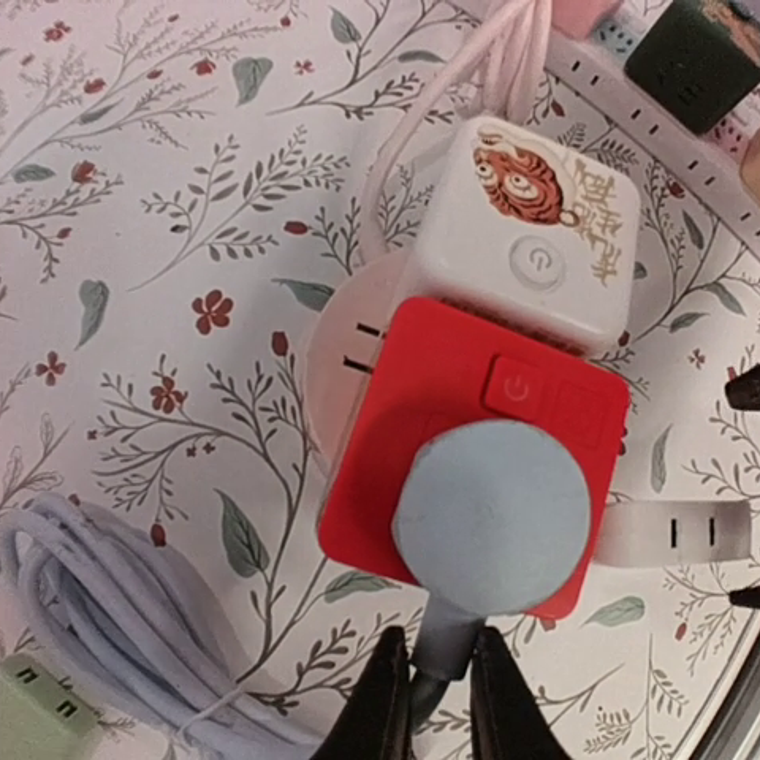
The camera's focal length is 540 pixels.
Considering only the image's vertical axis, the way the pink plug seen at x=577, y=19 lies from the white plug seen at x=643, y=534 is up.
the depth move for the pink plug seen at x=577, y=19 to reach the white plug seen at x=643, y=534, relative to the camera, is closer
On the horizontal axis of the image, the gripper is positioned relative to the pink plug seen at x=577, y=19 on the left.
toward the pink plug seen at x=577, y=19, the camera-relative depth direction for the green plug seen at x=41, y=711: farther
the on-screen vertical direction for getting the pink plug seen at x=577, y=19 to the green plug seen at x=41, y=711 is down
